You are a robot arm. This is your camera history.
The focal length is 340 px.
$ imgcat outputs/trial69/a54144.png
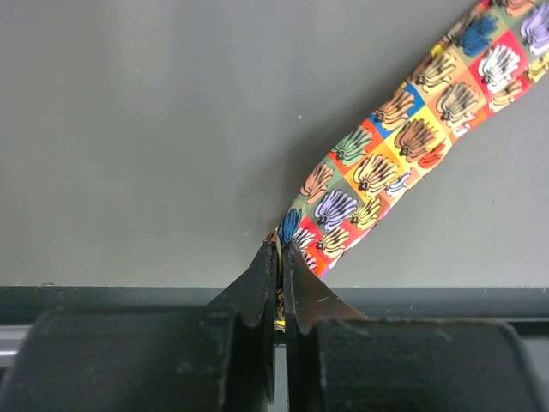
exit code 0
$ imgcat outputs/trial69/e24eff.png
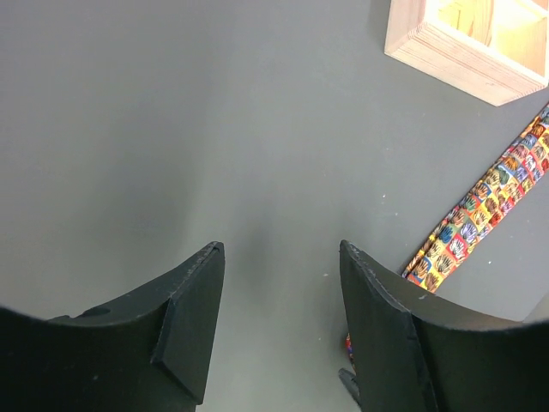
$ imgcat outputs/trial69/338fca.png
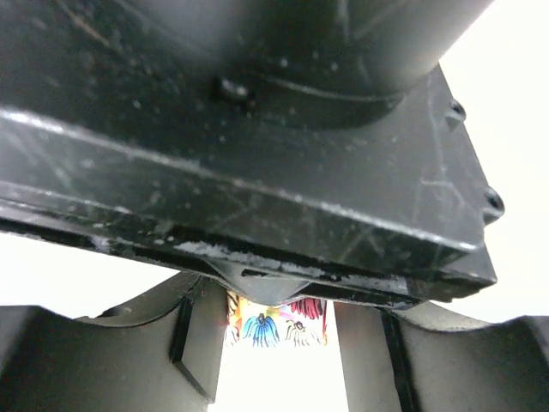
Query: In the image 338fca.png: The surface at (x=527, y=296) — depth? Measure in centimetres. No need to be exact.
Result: I'd say 16 cm.
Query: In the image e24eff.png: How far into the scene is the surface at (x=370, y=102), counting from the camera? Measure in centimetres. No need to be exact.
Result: Its depth is about 31 cm.
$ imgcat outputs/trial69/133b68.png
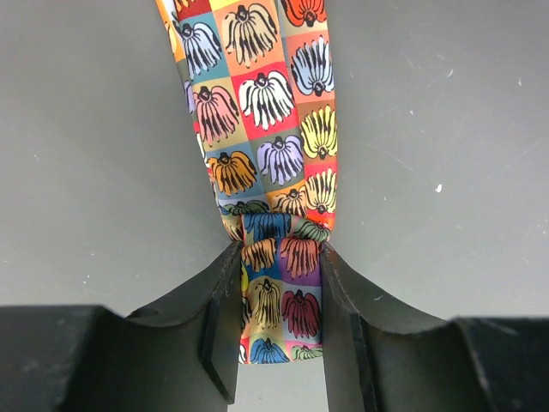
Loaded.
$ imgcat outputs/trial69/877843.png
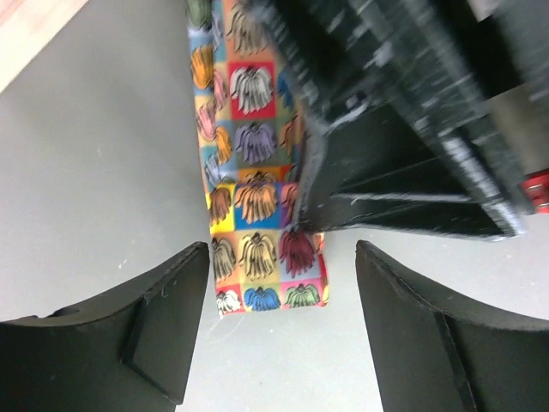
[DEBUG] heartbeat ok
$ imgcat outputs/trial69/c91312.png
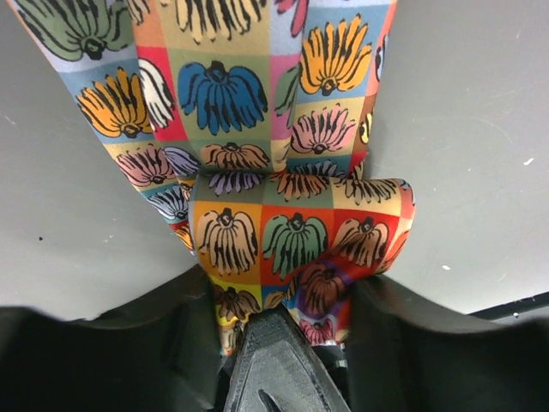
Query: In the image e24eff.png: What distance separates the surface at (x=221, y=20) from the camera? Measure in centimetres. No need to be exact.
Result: Roughly 27 cm from the viewpoint.
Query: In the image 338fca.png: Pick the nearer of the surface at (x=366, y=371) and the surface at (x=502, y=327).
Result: The surface at (x=502, y=327) is closer.
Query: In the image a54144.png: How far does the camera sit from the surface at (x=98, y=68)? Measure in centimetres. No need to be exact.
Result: Close to 14 cm.
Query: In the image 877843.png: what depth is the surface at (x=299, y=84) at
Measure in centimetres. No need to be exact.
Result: About 6 cm from the camera.
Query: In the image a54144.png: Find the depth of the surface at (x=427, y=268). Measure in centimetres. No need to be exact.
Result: 20 cm from the camera.
